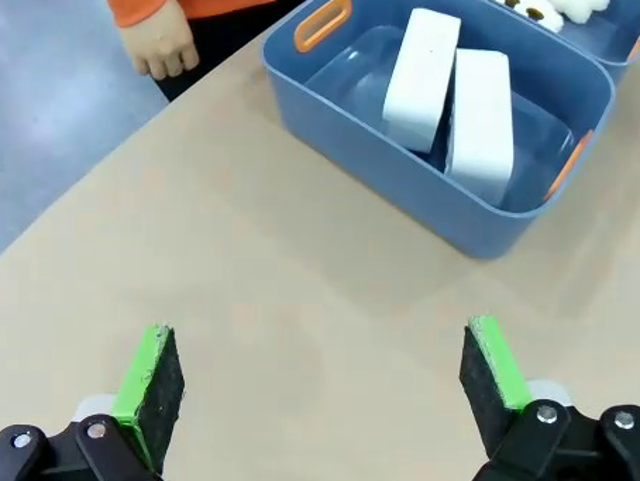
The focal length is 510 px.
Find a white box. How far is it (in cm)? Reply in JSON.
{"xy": [422, 76], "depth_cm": 41.8}
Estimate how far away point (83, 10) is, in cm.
205.7
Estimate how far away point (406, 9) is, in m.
0.53
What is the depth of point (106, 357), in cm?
39.4
